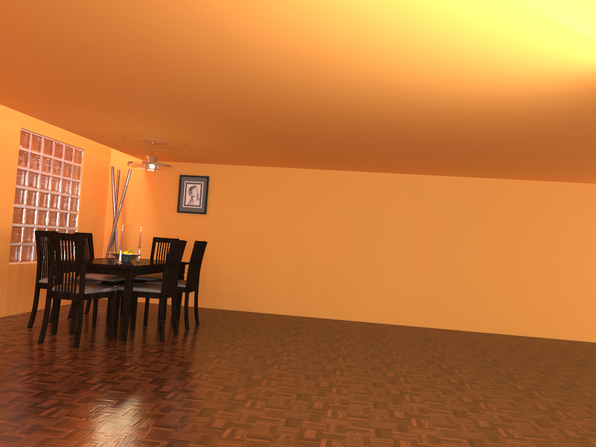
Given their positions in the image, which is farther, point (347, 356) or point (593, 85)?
point (347, 356)

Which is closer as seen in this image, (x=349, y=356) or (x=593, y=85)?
(x=593, y=85)

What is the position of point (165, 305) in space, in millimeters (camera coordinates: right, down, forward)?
(-1302, 810, 5074)

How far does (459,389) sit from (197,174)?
404cm

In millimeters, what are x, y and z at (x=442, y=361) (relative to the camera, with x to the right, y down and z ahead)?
(1129, 1079, 4028)

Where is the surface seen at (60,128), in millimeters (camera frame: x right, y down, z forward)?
(-2434, -968, 5284)

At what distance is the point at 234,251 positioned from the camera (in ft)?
20.0

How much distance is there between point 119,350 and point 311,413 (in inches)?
66.8

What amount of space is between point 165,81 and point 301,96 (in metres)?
0.79

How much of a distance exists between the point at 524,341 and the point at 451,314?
79 centimetres

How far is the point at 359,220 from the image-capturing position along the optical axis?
5.93 m

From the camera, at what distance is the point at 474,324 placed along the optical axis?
5720 mm

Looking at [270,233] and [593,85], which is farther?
[270,233]

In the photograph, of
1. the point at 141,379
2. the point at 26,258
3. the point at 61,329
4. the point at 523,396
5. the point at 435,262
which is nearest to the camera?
the point at 141,379

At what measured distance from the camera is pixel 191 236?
6.18 m

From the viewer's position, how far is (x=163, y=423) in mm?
2308

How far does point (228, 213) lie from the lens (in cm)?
613

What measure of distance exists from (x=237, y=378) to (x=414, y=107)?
196cm

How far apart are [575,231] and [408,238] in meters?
1.78

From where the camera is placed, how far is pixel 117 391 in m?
2.72

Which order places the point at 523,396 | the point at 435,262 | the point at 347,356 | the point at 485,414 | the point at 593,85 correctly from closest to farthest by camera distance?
the point at 593,85
the point at 485,414
the point at 523,396
the point at 347,356
the point at 435,262

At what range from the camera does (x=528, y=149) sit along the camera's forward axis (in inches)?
161

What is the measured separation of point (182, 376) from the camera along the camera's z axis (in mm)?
3097
